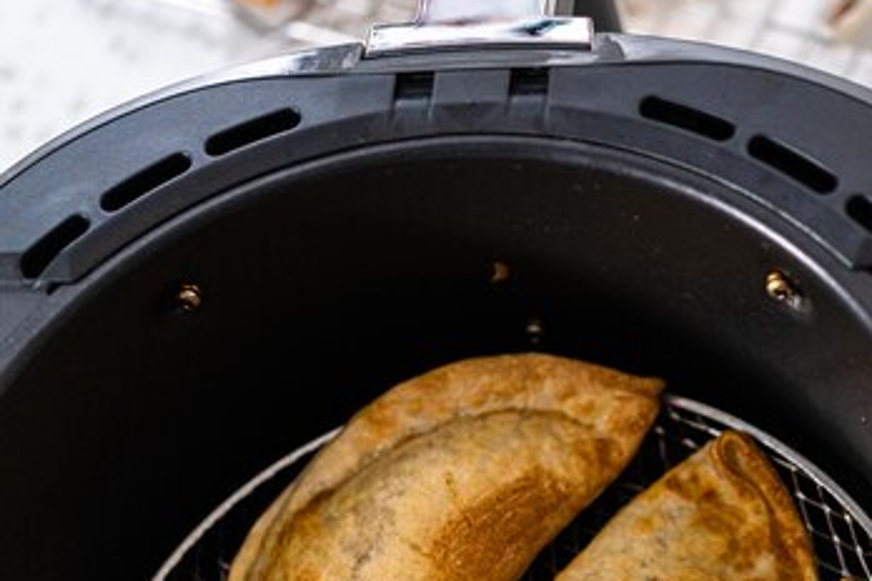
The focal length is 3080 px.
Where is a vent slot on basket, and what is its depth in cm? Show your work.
Pixel: (251, 131)
Opposite edges: (204, 149), (299, 113)
Apparent span = sqrt((299 - 204)^2 + (149 - 113)^2) = 102 px
Physical span: about 2.2 cm
Depth = focal length * physical span / apparent span = 3080 * 2.2 / 102 = 66.4 cm
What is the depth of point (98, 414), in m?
0.673
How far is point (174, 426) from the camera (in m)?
0.697
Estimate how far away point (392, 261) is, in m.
0.690
